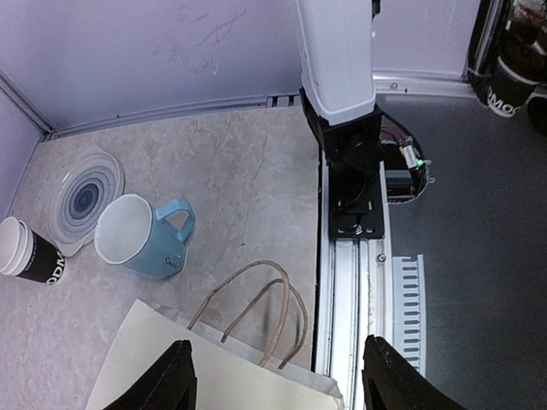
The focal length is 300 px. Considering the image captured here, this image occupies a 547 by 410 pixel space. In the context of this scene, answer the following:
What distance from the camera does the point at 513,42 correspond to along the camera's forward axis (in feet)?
1.009

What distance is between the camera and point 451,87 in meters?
0.447

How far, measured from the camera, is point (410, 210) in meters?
0.367

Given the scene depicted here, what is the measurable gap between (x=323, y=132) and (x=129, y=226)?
0.238m

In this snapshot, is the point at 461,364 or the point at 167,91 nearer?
the point at 461,364

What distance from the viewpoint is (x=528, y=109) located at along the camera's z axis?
0.388 metres

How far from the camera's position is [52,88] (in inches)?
21.41

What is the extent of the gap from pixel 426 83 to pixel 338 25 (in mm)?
370

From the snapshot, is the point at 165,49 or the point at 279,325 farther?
the point at 165,49

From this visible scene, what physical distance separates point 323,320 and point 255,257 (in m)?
0.117

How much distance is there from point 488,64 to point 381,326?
455 mm

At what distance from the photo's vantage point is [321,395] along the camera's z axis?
198 mm

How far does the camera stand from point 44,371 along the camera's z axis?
34.6 centimetres

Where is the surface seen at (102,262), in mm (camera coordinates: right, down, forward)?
(-270, 89, 416)

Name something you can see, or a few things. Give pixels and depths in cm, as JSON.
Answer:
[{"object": "paper bag", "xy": [231, 375], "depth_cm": 21.8}, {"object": "plate", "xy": [81, 193], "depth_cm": 47.8}]

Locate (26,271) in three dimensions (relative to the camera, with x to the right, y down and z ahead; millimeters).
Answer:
(-368, 97, 336)

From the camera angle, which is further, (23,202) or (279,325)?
(23,202)

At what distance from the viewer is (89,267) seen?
41.7cm
